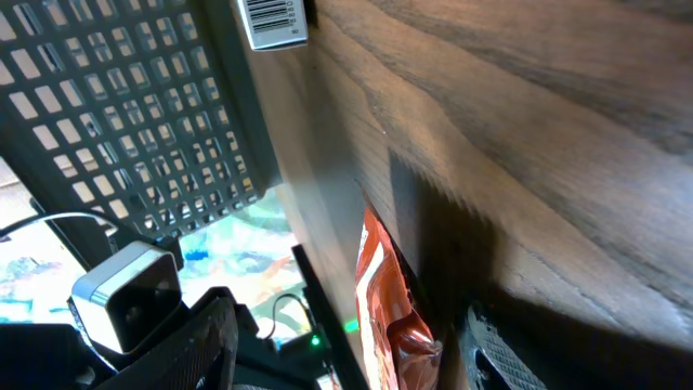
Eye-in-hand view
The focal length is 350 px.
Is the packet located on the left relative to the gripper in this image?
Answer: No.
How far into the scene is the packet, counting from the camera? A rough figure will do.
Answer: ~0.10 m.
